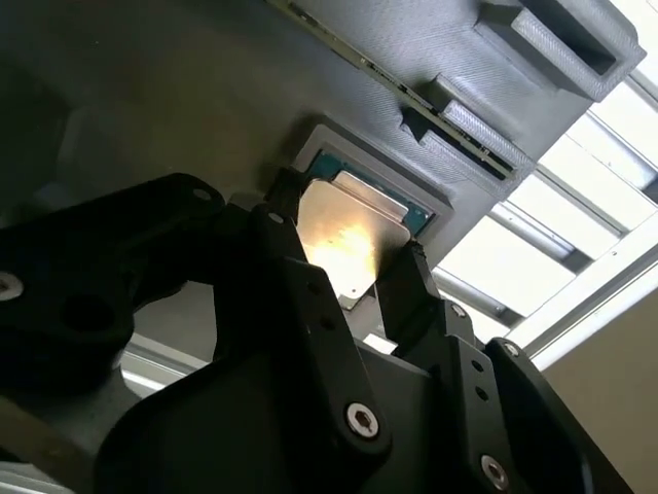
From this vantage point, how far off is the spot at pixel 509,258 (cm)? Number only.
17.7
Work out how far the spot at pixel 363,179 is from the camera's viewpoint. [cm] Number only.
13.9
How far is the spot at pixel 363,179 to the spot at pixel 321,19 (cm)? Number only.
5.1
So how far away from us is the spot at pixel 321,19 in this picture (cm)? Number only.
12.0
